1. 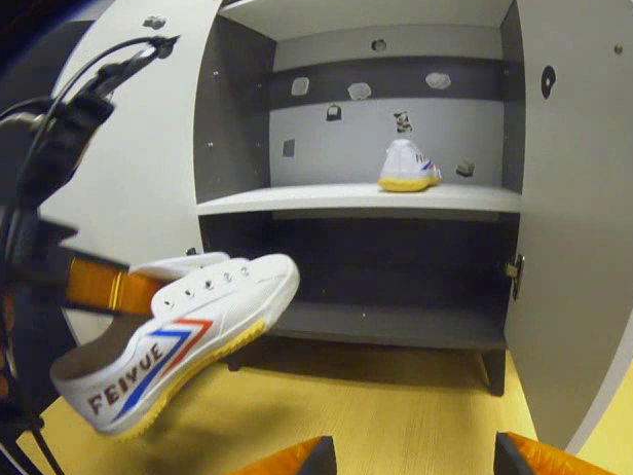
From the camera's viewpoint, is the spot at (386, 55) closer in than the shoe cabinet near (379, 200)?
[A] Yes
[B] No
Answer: B
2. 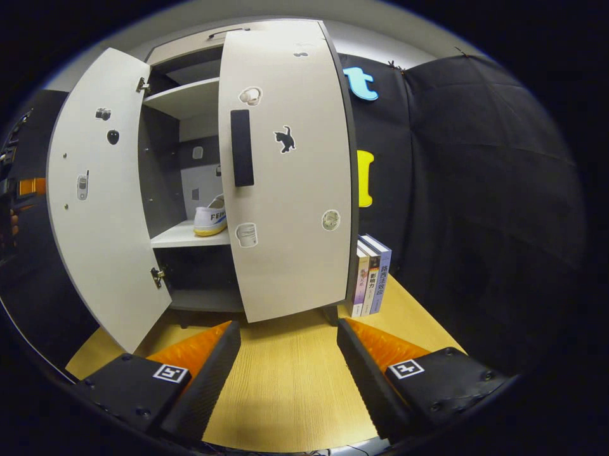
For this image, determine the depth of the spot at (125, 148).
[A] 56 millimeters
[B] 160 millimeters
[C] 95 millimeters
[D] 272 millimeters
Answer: D
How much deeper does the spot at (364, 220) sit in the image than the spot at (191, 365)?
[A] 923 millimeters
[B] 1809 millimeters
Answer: A
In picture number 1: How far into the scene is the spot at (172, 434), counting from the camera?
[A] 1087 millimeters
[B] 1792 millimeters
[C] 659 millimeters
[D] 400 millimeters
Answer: D
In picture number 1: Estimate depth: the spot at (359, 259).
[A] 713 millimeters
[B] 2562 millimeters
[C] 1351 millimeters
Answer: A
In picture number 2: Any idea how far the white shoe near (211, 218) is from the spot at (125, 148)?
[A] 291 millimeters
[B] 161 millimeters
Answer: A
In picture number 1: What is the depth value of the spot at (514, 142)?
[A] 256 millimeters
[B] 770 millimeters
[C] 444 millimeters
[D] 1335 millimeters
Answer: C
